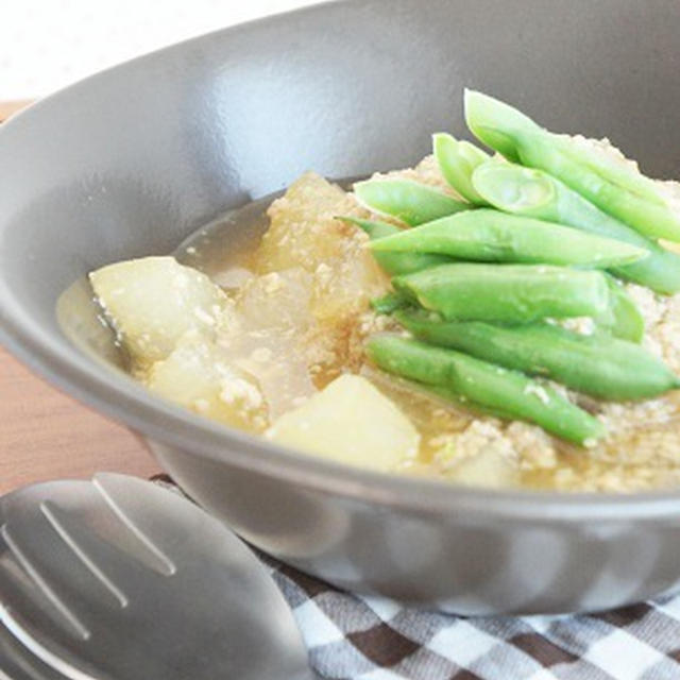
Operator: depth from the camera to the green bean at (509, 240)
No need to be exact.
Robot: 36 centimetres
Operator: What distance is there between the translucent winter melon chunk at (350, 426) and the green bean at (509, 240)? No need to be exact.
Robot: 5 centimetres
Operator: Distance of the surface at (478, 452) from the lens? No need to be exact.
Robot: 35 centimetres
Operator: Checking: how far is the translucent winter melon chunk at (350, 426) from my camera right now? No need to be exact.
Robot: 35 centimetres
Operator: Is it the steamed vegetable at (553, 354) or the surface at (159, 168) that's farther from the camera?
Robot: the surface at (159, 168)
